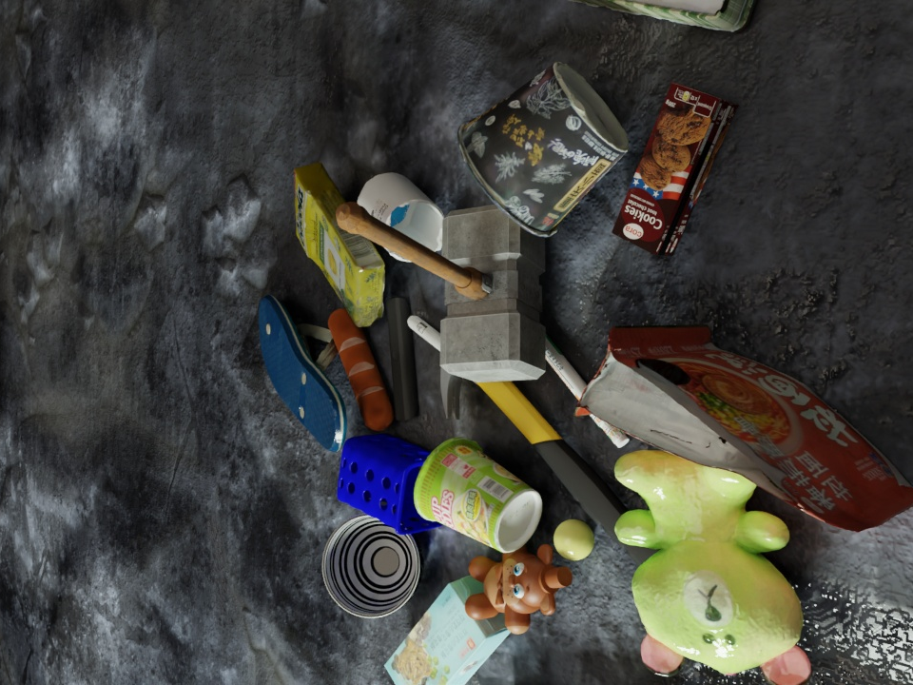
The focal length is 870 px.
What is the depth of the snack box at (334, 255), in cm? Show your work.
Endpoints: (293, 171), (383, 311)
Real size ≈ 20.3 cm
Size in pixels = √((383 − 293)² + (311 − 171)²) = 166 px
Distance = focal length × real size / size in pixels = 870 × 20.3 / 166 = 106.4 cm
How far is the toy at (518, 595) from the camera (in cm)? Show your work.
Endpoints: (469, 573), (571, 573)
Real size ≈ 10.5 cm
Size in pixels = 571 − 469 = 102 px
Distance = focal length × real size / size in pixels = 870 × 10.5 / 102 = 89.6 cm
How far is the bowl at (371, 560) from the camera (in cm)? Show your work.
Endpoints: (367, 515), (367, 618)
Real size ≈ 12.4 cm
Size in pixels = 618 − 515 = 103 px
Distance = focal length × real size / size in pixels = 870 × 12.4 / 103 = 104.7 cm
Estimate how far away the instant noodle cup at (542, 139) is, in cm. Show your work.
Endpoints: (488, 195), (609, 107)
Real size ≈ 14.0 cm
Size in pixels = √((609 − 488)² + (195 − 107)²) = 150 px
Distance = focal length × real size / size in pixels = 870 × 14.0 / 150 = 81.2 cm
